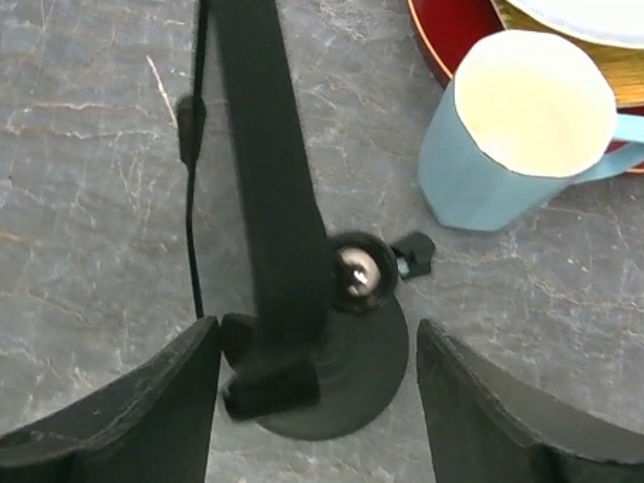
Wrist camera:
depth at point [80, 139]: 36 centimetres
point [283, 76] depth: 9 centimetres
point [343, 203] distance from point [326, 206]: 1 centimetre
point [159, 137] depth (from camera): 37 centimetres
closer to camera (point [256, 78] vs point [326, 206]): point [256, 78]
